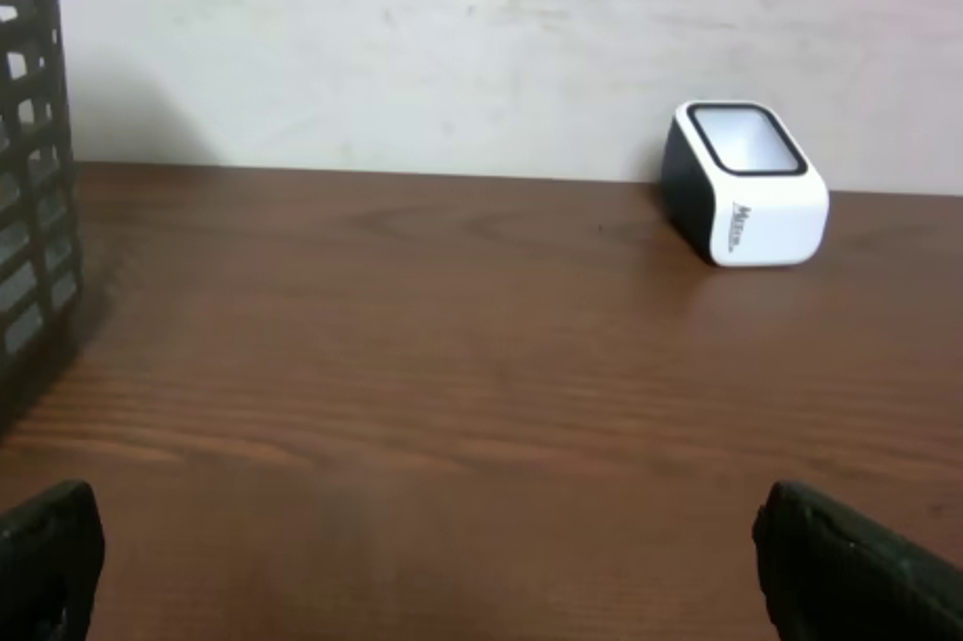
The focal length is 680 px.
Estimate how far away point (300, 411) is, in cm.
34.5
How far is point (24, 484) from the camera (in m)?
0.298
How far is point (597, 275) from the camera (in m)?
0.468
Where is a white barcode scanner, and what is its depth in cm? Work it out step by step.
Location: (742, 185)
Edges: (662, 184), (823, 184)
Span in pixels = 823 - 662 = 161 px
True span ≈ 11.3 cm
Distance = focal length * true span / span in pixels = 680 * 11.3 / 161 = 47.7 cm
